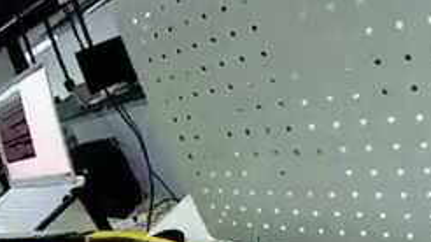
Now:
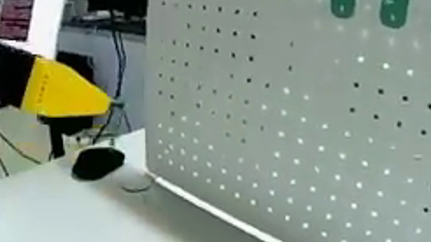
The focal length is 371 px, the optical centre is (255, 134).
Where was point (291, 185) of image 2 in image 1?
[377, 198]
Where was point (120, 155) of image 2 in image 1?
[177, 233]
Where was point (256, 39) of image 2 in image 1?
[268, 55]
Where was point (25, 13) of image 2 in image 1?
[22, 128]
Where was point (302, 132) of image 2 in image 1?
[366, 136]
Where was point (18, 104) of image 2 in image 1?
moved
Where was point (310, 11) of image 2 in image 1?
out of view
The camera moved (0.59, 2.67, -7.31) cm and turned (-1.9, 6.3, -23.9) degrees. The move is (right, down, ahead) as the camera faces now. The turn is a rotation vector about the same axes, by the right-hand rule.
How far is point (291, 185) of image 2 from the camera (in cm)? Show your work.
Match in image 1: (377, 198)
Lens distortion: too large to triangulate
Depth by eye ≈ 43.2 cm
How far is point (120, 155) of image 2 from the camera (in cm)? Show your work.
Match in image 1: (177, 233)
Lens distortion: too large to triangulate
Depth by eye ≈ 63.0 cm
